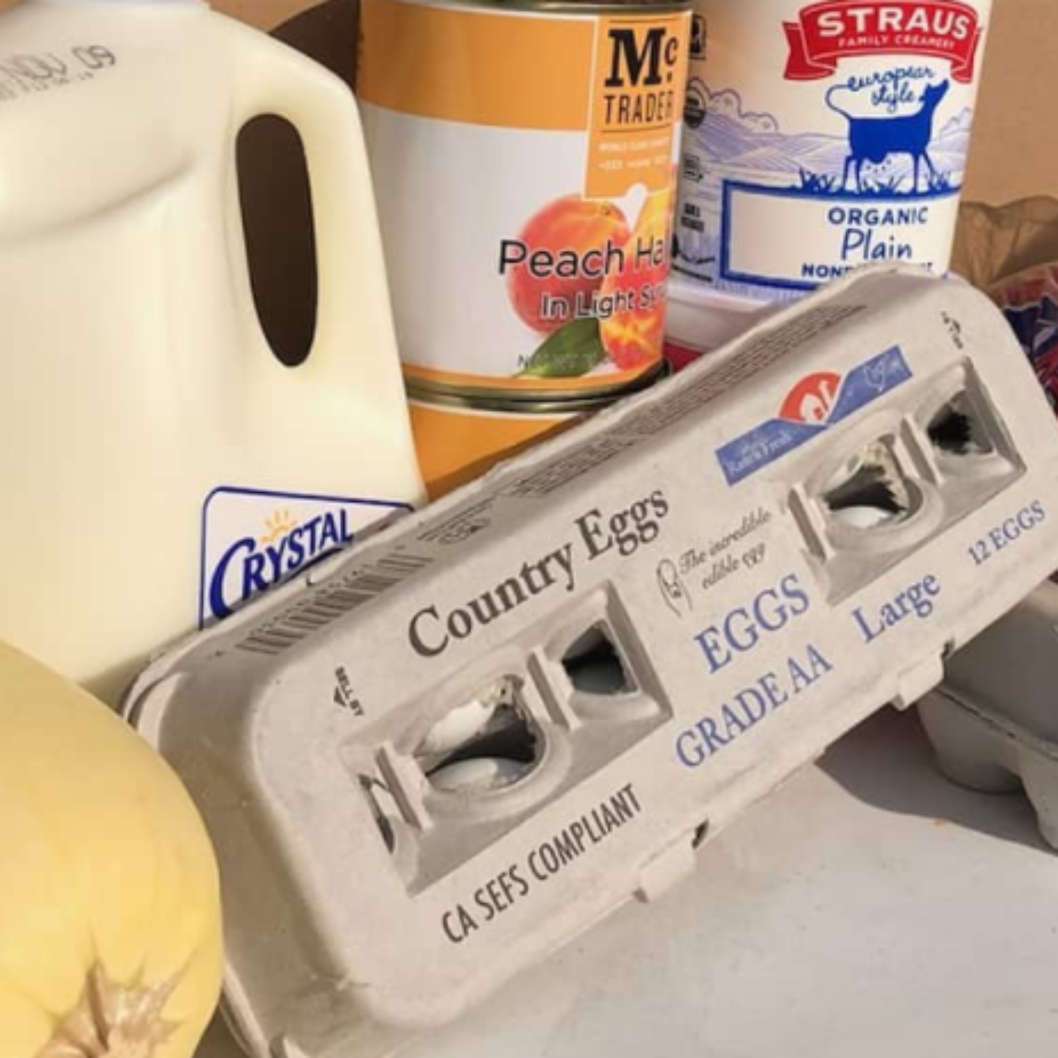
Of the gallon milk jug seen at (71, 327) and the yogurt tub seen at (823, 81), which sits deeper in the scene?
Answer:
yogurt tub
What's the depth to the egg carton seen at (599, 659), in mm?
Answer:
831
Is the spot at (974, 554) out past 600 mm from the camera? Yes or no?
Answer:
yes
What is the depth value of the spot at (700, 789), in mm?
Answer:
778
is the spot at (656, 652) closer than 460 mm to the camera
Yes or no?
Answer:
no
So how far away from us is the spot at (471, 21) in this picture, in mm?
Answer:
850
